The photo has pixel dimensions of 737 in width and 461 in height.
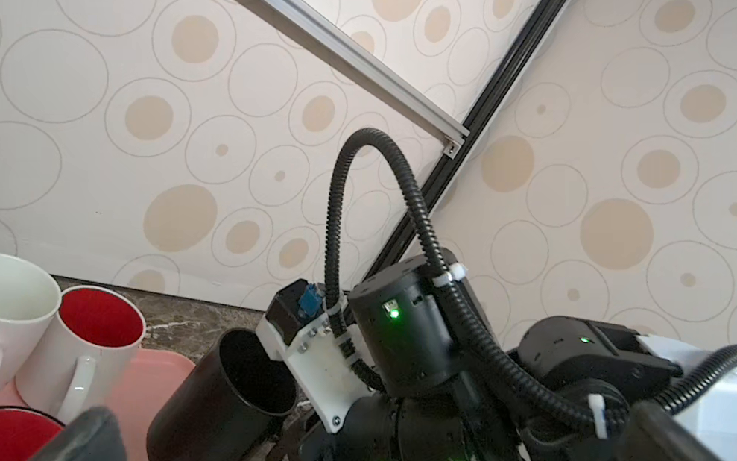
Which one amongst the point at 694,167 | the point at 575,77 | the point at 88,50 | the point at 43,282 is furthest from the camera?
the point at 575,77

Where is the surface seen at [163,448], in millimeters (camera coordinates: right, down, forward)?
(-157, 152, 409)

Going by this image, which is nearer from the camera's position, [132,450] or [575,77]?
[132,450]

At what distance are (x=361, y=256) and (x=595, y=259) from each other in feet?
1.391

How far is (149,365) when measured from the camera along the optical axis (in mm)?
597

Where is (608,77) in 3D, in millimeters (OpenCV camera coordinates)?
(412, -249, 833)

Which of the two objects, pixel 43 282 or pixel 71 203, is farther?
pixel 71 203

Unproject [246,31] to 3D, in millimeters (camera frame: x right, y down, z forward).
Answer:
(-162, -247, 629)

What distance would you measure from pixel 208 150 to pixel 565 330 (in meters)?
0.544

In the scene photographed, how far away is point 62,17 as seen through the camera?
51.2 cm

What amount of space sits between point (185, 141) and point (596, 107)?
0.666m

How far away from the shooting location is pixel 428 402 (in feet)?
0.994

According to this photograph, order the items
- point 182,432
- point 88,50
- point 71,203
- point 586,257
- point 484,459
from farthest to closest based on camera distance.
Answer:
point 586,257 → point 71,203 → point 88,50 → point 182,432 → point 484,459

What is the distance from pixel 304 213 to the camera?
86.6cm

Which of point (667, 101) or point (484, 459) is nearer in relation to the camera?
point (484, 459)

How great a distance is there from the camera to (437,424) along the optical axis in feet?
0.972

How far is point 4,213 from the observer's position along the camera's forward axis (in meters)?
0.589

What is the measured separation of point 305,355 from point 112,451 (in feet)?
0.844

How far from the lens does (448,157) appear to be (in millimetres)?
967

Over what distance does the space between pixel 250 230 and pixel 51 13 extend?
405mm

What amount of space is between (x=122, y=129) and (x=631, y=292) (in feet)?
2.426

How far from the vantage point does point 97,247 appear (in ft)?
2.236

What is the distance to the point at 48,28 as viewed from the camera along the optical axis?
511 millimetres
